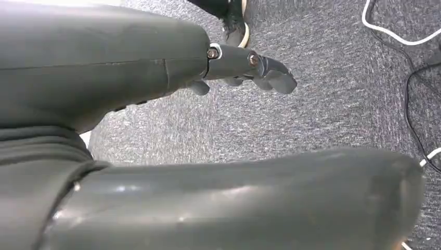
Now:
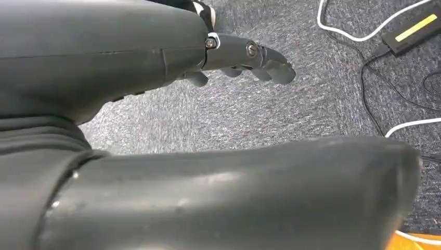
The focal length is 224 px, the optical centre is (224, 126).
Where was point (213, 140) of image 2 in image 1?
[232, 134]
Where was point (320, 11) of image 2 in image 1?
[366, 6]
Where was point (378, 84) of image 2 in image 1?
[426, 96]
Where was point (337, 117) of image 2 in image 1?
[372, 128]
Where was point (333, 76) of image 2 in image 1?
[372, 81]
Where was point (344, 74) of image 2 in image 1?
[386, 80]
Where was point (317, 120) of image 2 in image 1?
[348, 127]
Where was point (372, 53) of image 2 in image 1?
[424, 60]
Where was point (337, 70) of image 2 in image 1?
[378, 75]
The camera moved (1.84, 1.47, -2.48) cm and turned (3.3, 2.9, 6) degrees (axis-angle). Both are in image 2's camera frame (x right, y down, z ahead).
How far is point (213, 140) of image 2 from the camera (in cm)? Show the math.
In image 1: (232, 134)
Lens distortion: small
With the camera's turn undone = (232, 134) rotated by (-3.3, -2.9, -6) degrees = (222, 147)
Parallax in x = 222 - 213 = 9 px, too small to triangulate
Depth ~ 49.0 cm
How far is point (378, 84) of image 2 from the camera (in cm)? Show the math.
In image 1: (426, 96)
Lens distortion: small
With the camera's turn undone = (426, 96) rotated by (-3.3, -2.9, -6) degrees = (401, 91)
Parallax in x = 401 - 378 = 23 px
Pixels from centre = 401 - 224 = 177 px
Depth = (focal length * move right - pixels from centre * move ahead) / parallax = (224 * 1.84 - 177 * (-2.48)) / 23 = (412.16 - (-438.96)) / 23 = 851.12 / 23 = 37.0 cm
